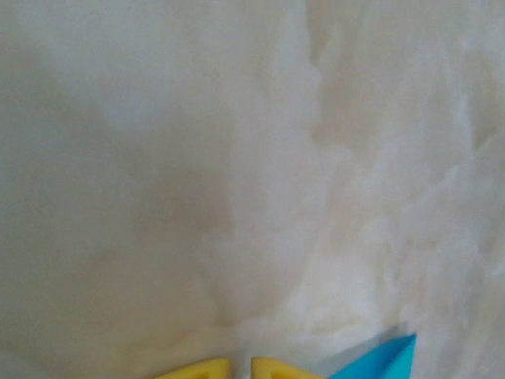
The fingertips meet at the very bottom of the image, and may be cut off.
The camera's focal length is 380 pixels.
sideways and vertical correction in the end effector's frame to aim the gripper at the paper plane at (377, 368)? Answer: right: 4.7 cm, then down: 2.5 cm
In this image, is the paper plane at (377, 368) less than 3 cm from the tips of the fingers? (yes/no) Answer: no
